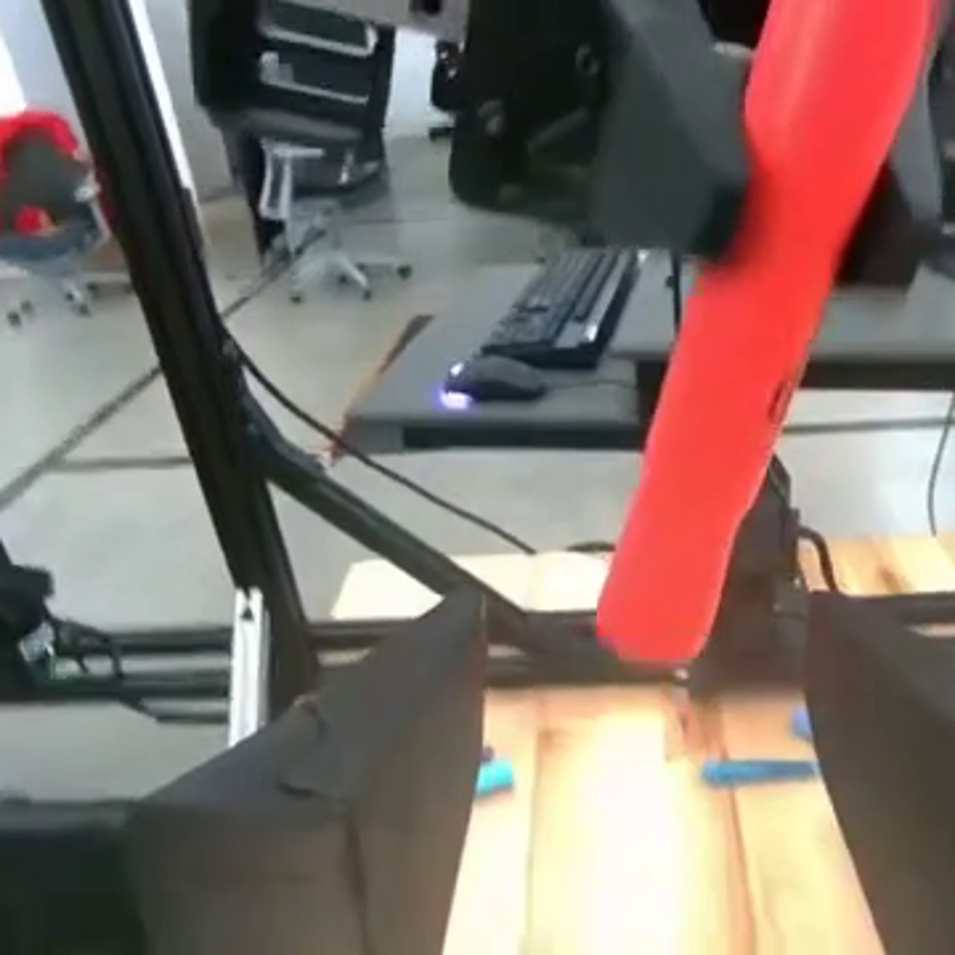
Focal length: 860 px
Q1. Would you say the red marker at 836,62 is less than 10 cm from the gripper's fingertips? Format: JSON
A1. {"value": true}

